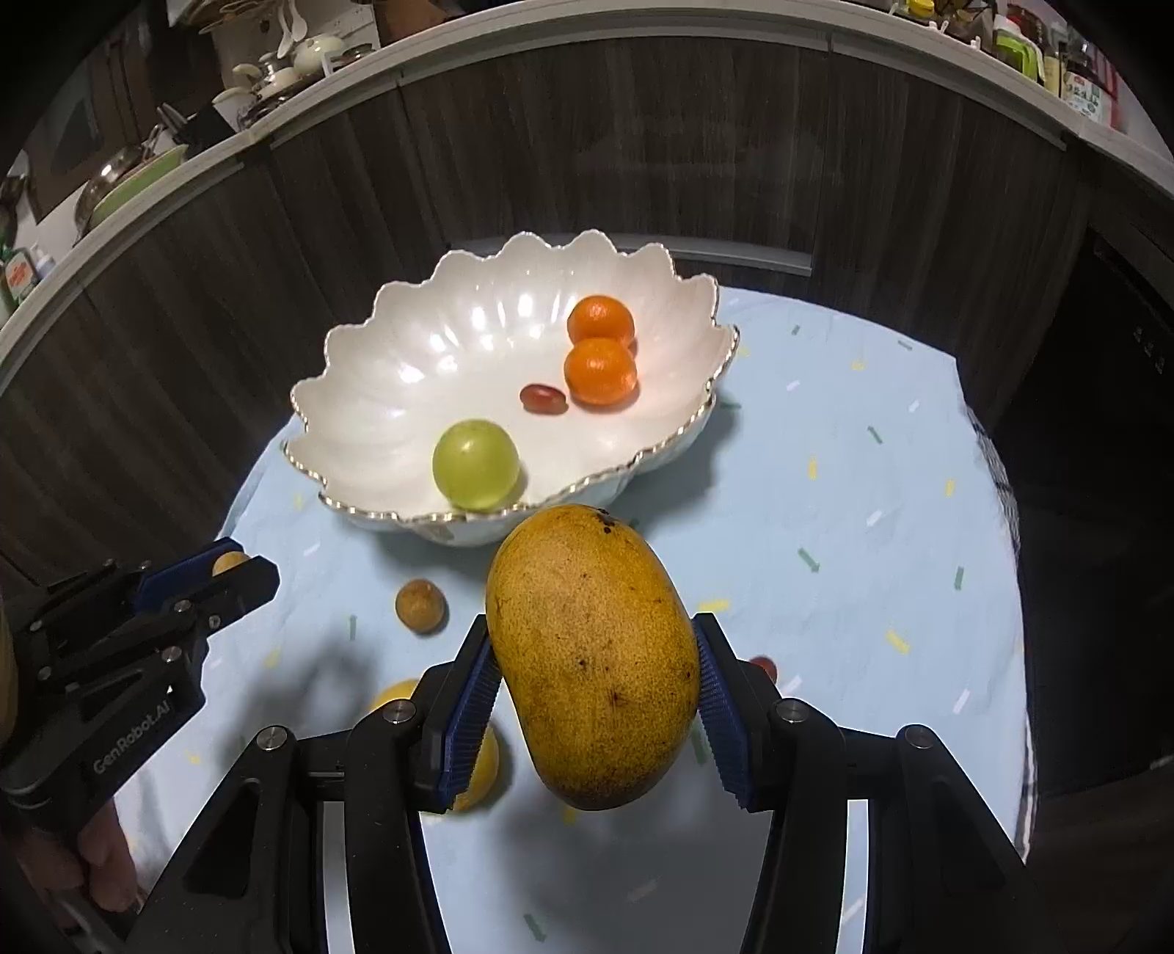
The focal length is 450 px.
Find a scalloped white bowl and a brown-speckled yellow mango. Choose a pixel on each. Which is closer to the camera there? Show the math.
Scalloped white bowl: pixel (446, 349), depth ≈ 33.7 cm
Brown-speckled yellow mango: pixel (593, 641), depth ≈ 9.2 cm
Depths: 9.2 < 33.7
Answer: brown-speckled yellow mango
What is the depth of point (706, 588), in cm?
21.5
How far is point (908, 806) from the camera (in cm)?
4.5
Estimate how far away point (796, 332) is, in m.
0.319
